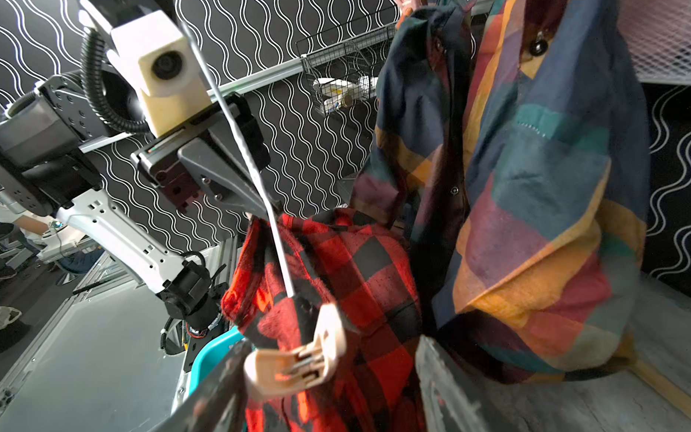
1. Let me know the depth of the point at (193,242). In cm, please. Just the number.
78
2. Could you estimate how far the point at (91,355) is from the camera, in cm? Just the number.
57
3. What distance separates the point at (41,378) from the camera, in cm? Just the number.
55
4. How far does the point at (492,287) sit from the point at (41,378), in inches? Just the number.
37
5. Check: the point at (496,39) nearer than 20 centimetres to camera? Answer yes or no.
no
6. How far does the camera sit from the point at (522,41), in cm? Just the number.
22
